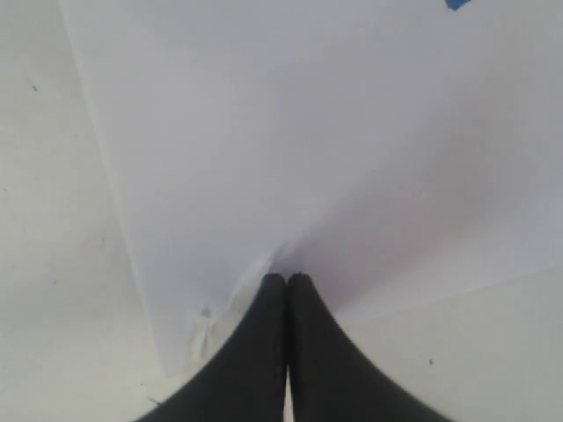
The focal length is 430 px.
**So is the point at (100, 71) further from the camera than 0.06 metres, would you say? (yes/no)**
Yes.

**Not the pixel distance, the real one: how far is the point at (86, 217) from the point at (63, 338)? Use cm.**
Just about 3.3 centimetres.

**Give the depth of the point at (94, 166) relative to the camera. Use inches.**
4.3 inches.

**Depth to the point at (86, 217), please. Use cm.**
Around 11.1 centimetres.

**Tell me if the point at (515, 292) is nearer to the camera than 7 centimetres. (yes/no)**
No.

